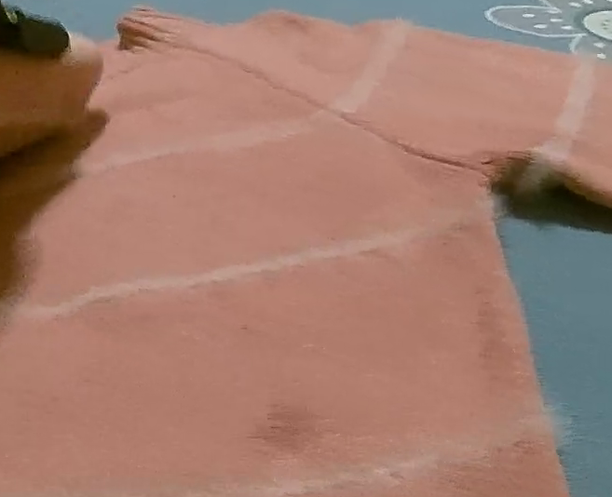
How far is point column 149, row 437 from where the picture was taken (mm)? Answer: 200
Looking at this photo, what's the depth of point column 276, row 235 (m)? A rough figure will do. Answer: 0.25
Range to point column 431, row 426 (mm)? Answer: 187
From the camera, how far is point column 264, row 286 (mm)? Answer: 237
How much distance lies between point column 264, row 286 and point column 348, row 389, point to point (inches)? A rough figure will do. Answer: 2
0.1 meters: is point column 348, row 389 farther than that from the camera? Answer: Yes
